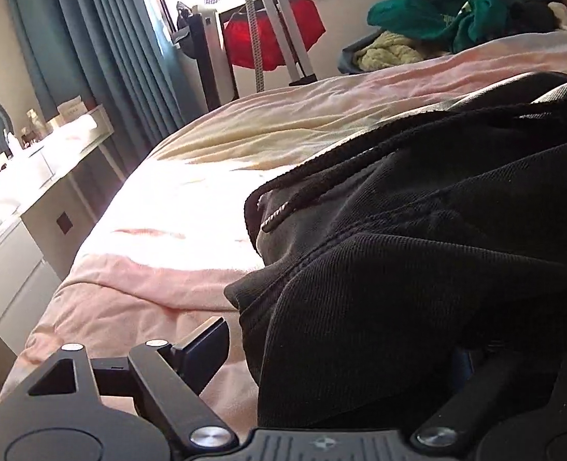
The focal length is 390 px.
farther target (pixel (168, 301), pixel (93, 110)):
Pixel (93, 110)
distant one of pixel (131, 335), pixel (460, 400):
Pixel (131, 335)
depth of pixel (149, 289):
32.2 cm
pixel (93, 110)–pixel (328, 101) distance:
142.3 cm
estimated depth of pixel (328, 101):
58.7 cm
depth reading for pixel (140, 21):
151.5 cm
